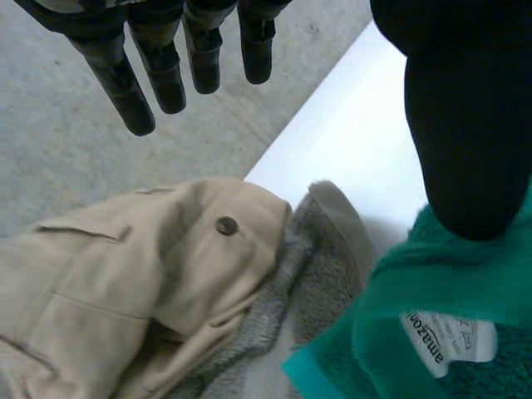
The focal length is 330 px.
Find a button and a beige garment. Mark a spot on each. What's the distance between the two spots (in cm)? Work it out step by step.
Button: at (226, 224), depth ≈ 23.6 cm
Beige garment: at (174, 261), depth ≈ 19.6 cm
Offset across the image ≈ 3.3 cm
Depth offset = 23.6 - 19.6 = 4.0 cm
Straight-line distance = √(offset across the image² + depth offset²) = √(3.3² + 4.0²) = 5.2 cm
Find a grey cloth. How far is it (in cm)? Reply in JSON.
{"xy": [327, 253], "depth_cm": 22.2}
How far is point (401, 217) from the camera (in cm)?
21.0
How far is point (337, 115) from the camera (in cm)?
41.7
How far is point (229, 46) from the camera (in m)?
0.545
